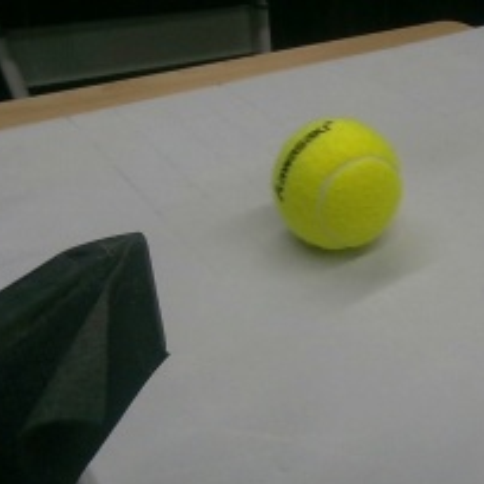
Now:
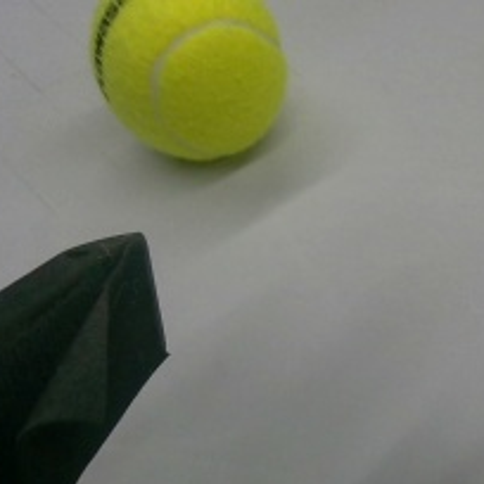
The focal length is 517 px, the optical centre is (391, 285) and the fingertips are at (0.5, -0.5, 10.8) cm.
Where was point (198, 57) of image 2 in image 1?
[354, 177]
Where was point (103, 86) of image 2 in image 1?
[280, 191]
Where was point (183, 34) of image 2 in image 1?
[347, 162]
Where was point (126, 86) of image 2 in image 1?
[302, 192]
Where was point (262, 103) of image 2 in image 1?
[386, 211]
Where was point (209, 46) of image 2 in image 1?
[362, 170]
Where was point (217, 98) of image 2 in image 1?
[360, 204]
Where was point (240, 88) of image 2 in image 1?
[376, 200]
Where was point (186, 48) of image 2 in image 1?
[347, 171]
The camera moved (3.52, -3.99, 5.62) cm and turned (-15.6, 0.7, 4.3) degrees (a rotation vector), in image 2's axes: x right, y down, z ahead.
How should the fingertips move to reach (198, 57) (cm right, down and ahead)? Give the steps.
Match in image 1: (354, 177)
Lens distortion: small
With the camera's turn undone = (354, 177) rotated by (15.6, -0.7, -4.3) degrees = (329, 21)
Parallax in x = 329 - 198 = 131 px
Pixels from centre = 329 - 391 = -62 px
Depth = (focal length · move right - pixels from centre · move ahead) / parallax = (517 · 3.52 - (-62) · 5.62) / 131 = (1819.84 - (-348.44)) / 131 = 2168.28 / 131 = 16.6 cm
Right of the camera = (x - centre x) · depth / focal length = (198 - 391) · 16.6 / 517 = -6.2 cm
Down from the camera = (y - centre y) · depth / focal length = (57 - 285) · 16.6 / 517 = -7.3 cm
From the fingertips = (right, down, depth) - fingertips = (-6.2, -7.3, 16.6) - (0.5, -0.5, 10.8) = (-6.7, -6.8, 5.8) cm
Between the fingers? no
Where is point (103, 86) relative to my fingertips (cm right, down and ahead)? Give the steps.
Match in image 1: (280, 191)
Lens distortion: small
With the camera's turn undone = (280, 191) rotated by (15.6, -0.7, -4.3) degrees = (250, 44)
Parallax in x = 250 - 103 = 147 px
Pixels from centre = 250 - 391 = -141 px
Depth = (focal length · move right - pixels from centre · move ahead) / parallax = (517 · 3.52 - (-141) · 5.62) / 147 = (1819.84 - (-792.42)) / 147 = 2612.26 / 147 = 17.8 cm
Right of the camera = (x - centre x) · depth / focal length = (103 - 391) · 17.8 / 517 = -9.9 cm
Down from the camera = (y - centre y) · depth / focal length = (86 - 285) · 17.8 / 517 = -6.9 cm
From the fingertips = (right, down, depth) - fingertips = (-9.9, -6.9, 17.8) - (0.5, -0.5, 10.8) = (-10.4, -6.4, 7.0) cm
Between the fingers? no
